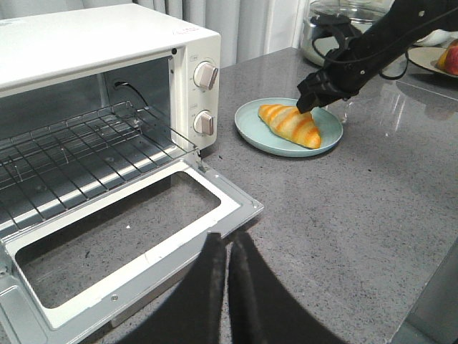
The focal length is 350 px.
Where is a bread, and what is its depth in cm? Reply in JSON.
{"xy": [293, 125], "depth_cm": 62.3}
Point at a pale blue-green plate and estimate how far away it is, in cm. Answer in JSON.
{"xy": [253, 129], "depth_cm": 66.0}
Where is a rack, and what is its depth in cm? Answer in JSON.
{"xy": [46, 161], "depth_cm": 48.5}
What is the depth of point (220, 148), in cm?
60.7
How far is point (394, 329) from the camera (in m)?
0.359
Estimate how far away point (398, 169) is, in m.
0.587
